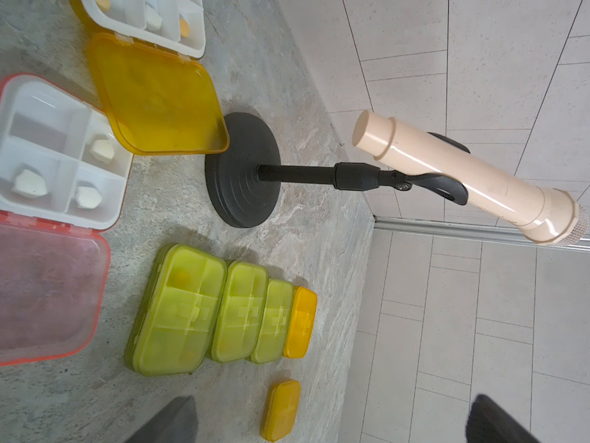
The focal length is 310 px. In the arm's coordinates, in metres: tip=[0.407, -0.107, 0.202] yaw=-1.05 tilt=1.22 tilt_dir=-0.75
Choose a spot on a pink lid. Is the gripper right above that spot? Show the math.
Pink lid: pixel (17, 307)
Spot straight below the gripper: (0, 310)
Offset right in the picture ≈ 0.007 m
Offset up in the picture ≈ 0.000 m
Picture right, in the arm's axes = (cos(yaw), sin(yaw)) = (cos(-1.05), sin(-1.05)) = (0.498, -0.867)
Picture up, in the arm's axes = (-sin(yaw), cos(yaw)) = (0.867, 0.498)
Move = offset right × picture right + offset up × picture up = 0.007 × (0.498, -0.867) + 0.000 × (0.867, 0.498) = (0.003, -0.006) m
Goal = tip + move = (0.407, -0.107) + (0.003, -0.006) = (0.410, -0.113) m
Length of the move = √(0.003² + (-0.006)²) = 0.007 m
Lined up (within 0.02 m)? 0.007 < 0.02, so yes
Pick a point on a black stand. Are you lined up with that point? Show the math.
Black stand: pixel (247, 173)
Spot straight below the gripper: (0, 310)
Offset right in the picture ≈ 0.183 m
Offset up in the picture ≈ 0.063 m
Picture right, in the arm's axes = (cos(yaw), sin(yaw)) = (cos(-1.05), sin(-1.05)) = (0.498, -0.867)
Picture up, in the arm's axes = (-sin(yaw), cos(yaw)) = (0.867, 0.498)
Move = offset right × picture right + offset up × picture up = 0.183 × (0.498, -0.867) + 0.063 × (0.867, 0.498) = (0.146, -0.127) m
Goal = tip + move = (0.407, -0.107) + (0.146, -0.127) = (0.553, -0.234) m
Length of the move = √(0.146² + (-0.127)²) = 0.194 m
Lined up (within 0.02 m)? 0.194 ≥ 0.02, so no
